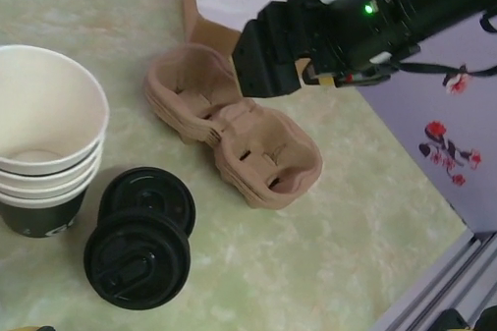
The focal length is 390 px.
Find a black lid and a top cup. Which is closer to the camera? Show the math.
Black lid: pixel (153, 189), depth ≈ 35.9 cm
Top cup: pixel (20, 104), depth ≈ 25.4 cm
Compare the depths: 25.4 < 35.9
Closer to the camera: top cup
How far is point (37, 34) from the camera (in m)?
0.45
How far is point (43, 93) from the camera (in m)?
0.26
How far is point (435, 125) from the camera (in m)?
0.64
